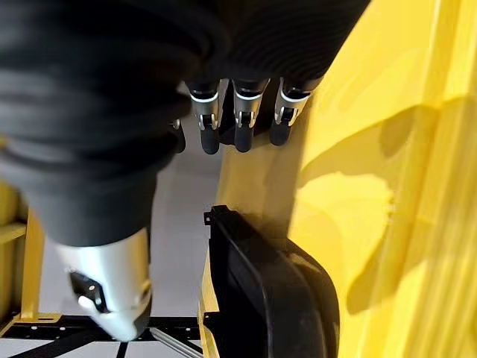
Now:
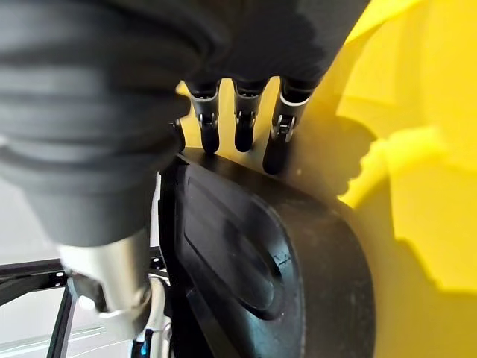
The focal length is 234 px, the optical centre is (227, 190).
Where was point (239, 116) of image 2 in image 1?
on the gripper
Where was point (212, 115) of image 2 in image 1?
on the gripper
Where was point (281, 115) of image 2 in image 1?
on the gripper
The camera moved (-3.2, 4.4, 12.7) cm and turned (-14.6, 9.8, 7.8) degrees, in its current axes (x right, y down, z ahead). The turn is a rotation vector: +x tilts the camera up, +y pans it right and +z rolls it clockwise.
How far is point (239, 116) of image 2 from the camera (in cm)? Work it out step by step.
In image 1: it moves with the camera, so can't triangulate
Estimated depth ≈ 14.2 cm
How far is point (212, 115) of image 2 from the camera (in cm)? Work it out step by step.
In image 1: it moves with the camera, so can't triangulate
Estimated depth ≈ 14.1 cm
